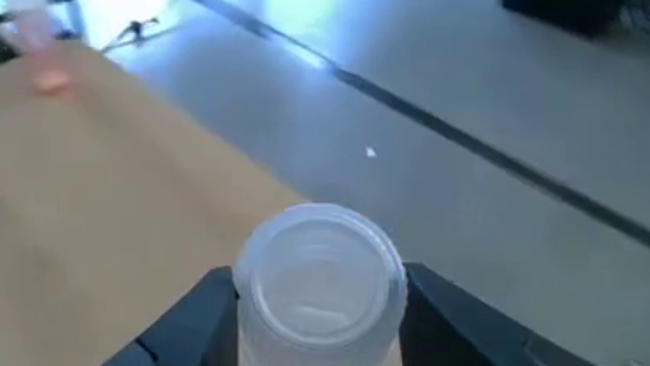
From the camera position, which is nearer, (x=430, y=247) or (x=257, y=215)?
(x=257, y=215)

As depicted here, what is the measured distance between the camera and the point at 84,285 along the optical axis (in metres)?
0.243

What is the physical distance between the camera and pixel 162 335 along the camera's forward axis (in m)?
0.074

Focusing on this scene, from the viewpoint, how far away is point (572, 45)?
235.2 cm

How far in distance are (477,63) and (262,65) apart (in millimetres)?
821

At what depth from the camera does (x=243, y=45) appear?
2.214m

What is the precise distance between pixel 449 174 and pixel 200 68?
39.24 inches

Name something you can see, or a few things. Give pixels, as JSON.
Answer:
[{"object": "clear white-capped bottle", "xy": [319, 306]}]

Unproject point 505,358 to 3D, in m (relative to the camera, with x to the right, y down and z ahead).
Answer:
(0.022, 0.021, 0.071)

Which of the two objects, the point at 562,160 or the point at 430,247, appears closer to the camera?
the point at 430,247

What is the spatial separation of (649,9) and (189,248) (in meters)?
2.910

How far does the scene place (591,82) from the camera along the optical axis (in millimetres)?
2162

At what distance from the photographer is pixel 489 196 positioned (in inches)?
66.61

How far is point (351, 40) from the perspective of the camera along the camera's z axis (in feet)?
7.504

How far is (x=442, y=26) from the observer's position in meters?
2.402

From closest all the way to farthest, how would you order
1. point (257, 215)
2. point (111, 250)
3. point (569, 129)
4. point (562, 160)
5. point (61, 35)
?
point (111, 250)
point (257, 215)
point (61, 35)
point (562, 160)
point (569, 129)

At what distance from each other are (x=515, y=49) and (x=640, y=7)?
0.758 meters

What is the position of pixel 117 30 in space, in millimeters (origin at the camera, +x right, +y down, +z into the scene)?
(-862, -631, 2247)
